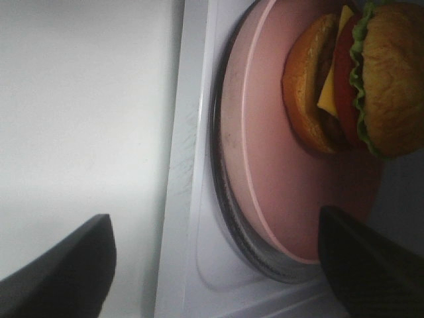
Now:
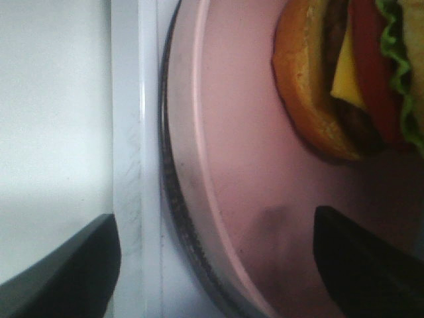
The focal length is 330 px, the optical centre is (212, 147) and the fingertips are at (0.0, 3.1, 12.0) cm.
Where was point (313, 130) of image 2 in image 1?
[304, 128]
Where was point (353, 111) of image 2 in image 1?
[330, 118]
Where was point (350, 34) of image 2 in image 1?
[333, 69]
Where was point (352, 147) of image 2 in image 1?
[327, 143]
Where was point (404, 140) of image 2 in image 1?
[358, 139]
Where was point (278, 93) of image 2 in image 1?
[283, 102]
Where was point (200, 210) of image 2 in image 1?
[236, 163]
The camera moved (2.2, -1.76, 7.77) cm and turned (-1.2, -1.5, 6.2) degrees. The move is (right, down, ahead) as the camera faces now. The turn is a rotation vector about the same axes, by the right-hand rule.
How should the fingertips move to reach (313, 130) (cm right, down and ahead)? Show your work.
Same point in image 1: (304, 128)
Lens distortion: small
With the camera's turn undone = (304, 128) rotated by (1.2, 1.5, -6.2) degrees = (311, 111)
Parallax in y = 111 - 130 = -19 px
Pixels from centre = 111 - 147 = -36 px
Depth = (focal length · move down - pixels from centre · move ahead) / parallax = (330 · (-1.76) - (-36) · 7.77) / (-19) = (-580.8 - (-279.72)) / (-19) = -301.08 / (-19) = 15.8 cm
Right of the camera = (x - centre x) · depth / focal length = (313 - 212) · 15.8 / 330 = 4.8 cm
Down from the camera = (y - centre y) · depth / focal length = (130 - 147) · 15.8 / 330 = -0.8 cm
From the fingertips = (right, down, depth) - fingertips = (4.8, -0.8, 15.8) - (0.0, 3.1, 12.0) = (4.8, -3.9, 3.8) cm
Would the fingertips close on that exact spot? no
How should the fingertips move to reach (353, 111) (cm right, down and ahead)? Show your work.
Same point in image 1: (330, 118)
Lens distortion: small
With the camera's turn undone = (330, 118) rotated by (1.2, 1.5, -6.2) degrees = (336, 98)
Parallax in x = 336 - 353 = -17 px
Pixels from centre = 336 - 212 = 124 px
Depth = (focal length · move right - pixels from centre · move ahead) / parallax = (330 · 2.2 - 124 · 7.77) / (-17) = (726 - 963.48) / (-17) = -237.48 / (-17) = 14.0 cm
Right of the camera = (x - centre x) · depth / focal length = (353 - 212) · 14.0 / 330 = 6.0 cm
Down from the camera = (y - centre y) · depth / focal length = (111 - 147) · 14.0 / 330 = -1.5 cm
From the fingertips = (right, down, depth) - fingertips = (6.0, -1.5, 14.0) - (0.0, 3.1, 12.0) = (6.0, -4.6, 2.0) cm
Would the fingertips close on that exact spot? no
